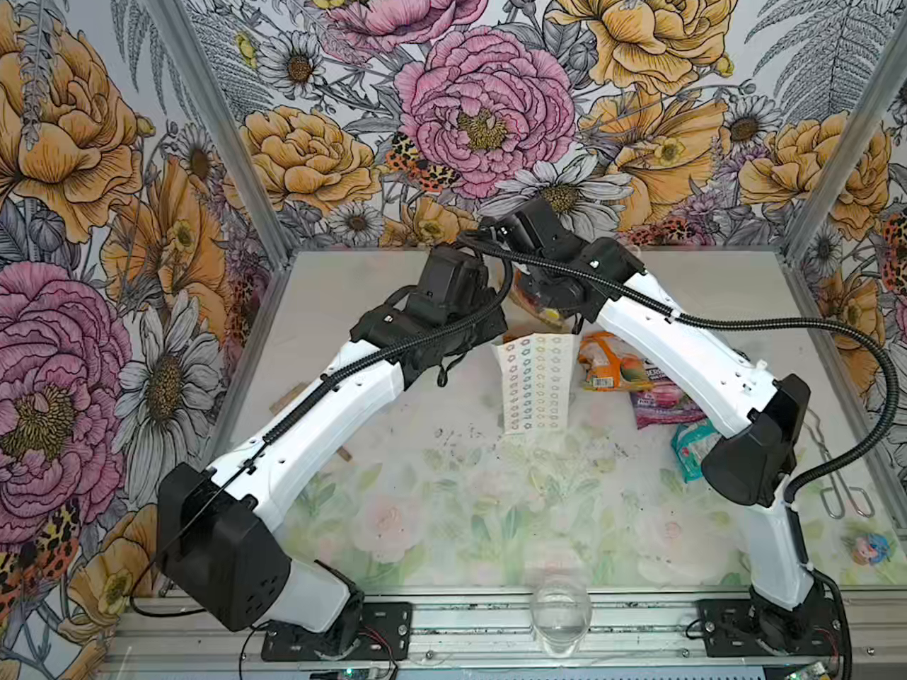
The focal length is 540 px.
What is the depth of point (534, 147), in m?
1.067
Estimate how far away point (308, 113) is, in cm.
101.2
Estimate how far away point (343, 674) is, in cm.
72.5
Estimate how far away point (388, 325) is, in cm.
55.7
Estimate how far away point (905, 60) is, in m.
0.904
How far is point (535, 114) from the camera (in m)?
1.017
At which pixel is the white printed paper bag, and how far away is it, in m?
(535, 369), 0.814 m
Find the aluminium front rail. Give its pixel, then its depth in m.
(659, 650), 0.745 m
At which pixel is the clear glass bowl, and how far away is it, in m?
(561, 606), 0.789 m
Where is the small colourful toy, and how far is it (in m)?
(871, 550), 0.774 m
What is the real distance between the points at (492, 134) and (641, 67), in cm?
29.9
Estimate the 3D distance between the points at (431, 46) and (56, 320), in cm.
67.5
